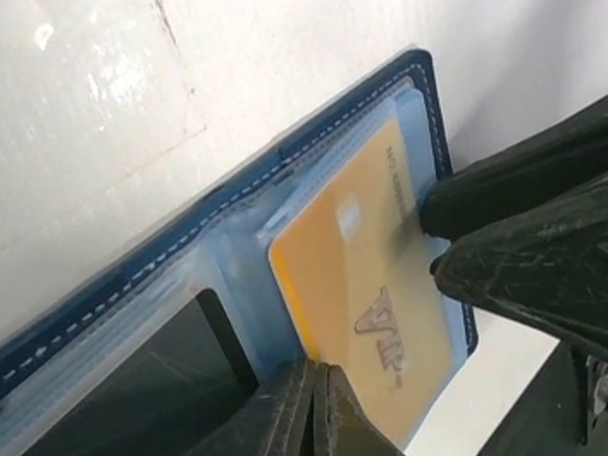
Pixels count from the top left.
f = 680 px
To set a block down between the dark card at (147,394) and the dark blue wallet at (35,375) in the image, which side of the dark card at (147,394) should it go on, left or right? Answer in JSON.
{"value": "left"}
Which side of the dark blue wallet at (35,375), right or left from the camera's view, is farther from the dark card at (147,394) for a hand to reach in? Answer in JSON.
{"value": "left"}
